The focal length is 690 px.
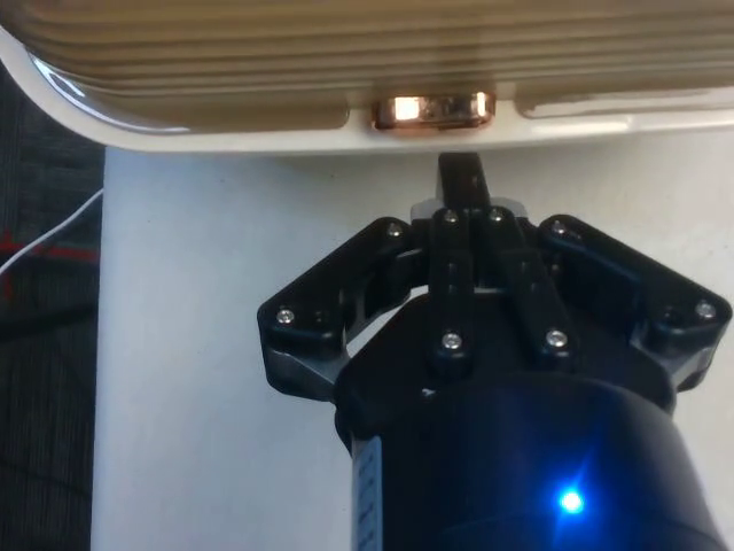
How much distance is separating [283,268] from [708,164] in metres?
0.24

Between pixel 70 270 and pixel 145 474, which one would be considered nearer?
pixel 145 474

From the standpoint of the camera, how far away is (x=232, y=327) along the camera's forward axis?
422 mm

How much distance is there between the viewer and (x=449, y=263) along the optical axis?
168 mm

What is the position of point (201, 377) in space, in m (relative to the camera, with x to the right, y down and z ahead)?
(-0.103, 0.055, 0.427)

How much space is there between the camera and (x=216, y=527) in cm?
43.6

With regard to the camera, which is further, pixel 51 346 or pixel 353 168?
pixel 51 346

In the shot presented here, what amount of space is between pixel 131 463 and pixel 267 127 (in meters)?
0.27

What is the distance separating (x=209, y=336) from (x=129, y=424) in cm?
7.6

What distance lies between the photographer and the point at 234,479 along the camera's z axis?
0.43m

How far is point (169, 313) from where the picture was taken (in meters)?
0.43

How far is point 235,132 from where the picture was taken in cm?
26.6

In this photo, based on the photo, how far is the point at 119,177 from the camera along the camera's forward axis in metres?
0.42

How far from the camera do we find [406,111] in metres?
0.24

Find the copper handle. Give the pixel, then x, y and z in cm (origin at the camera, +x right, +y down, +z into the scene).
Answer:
(431,111), at (2.1, -6.0, 23.9)

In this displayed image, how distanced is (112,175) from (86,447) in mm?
999

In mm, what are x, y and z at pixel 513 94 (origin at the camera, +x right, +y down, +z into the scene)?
(49, -66, 240)

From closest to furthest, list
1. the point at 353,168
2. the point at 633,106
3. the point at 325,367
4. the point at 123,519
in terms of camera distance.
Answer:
the point at 325,367 → the point at 633,106 → the point at 353,168 → the point at 123,519
